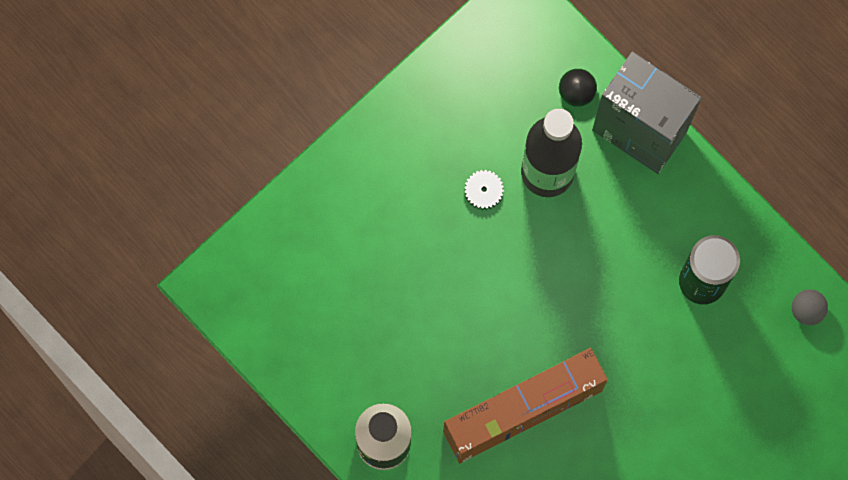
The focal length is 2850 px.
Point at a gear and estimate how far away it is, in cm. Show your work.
Pixel: (480, 184)
Endpoints: (465, 190), (502, 190)
Apparent size = 502 - 465 = 37 px
Actual size: about 4.1 cm
Distance from the camera = focal length * actual size / apparent size = 2850 * 4.1 / 37 = 315.8 cm
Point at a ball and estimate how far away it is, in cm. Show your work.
Pixel: (577, 87)
Endpoints: (564, 74), (590, 100)
Apparent size = sqrt((590 - 564)^2 + (100 - 74)^2) = 37 px
Actual size: about 4.1 cm
Distance from the camera = focal length * actual size / apparent size = 2850 * 4.1 / 37 = 315.8 cm
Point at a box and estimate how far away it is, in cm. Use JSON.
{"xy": [645, 112], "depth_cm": 301.8}
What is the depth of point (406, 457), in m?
3.112
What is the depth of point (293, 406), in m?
3.124
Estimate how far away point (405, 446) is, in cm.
301.4
